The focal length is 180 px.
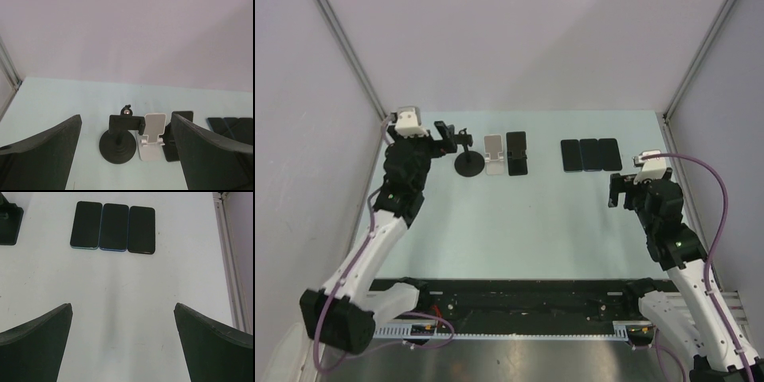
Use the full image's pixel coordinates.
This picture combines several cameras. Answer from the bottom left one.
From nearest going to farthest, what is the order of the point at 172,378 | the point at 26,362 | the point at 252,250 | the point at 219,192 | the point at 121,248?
1. the point at 26,362
2. the point at 172,378
3. the point at 121,248
4. the point at 252,250
5. the point at 219,192

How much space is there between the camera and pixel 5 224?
0.433m

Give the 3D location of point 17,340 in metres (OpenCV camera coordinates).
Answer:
(-0.047, 0.023, 0.075)

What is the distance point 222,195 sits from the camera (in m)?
0.591

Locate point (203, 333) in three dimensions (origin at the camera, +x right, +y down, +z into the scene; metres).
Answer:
(0.042, 0.025, 0.096)

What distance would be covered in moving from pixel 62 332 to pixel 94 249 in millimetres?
333

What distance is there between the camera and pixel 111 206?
48.0cm

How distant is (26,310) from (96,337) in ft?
0.522

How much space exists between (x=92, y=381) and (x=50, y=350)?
0.274 m

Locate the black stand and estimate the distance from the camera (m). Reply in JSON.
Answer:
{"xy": [3, 227], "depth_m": 0.430}

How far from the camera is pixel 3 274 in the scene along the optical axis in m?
0.396

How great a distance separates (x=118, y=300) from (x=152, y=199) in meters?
0.320

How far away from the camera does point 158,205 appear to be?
1.660ft

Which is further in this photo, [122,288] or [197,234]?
[197,234]

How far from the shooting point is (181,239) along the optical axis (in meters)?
0.471

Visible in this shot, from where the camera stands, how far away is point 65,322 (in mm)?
133

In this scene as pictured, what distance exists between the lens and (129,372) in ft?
1.151

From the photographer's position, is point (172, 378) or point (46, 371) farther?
point (172, 378)
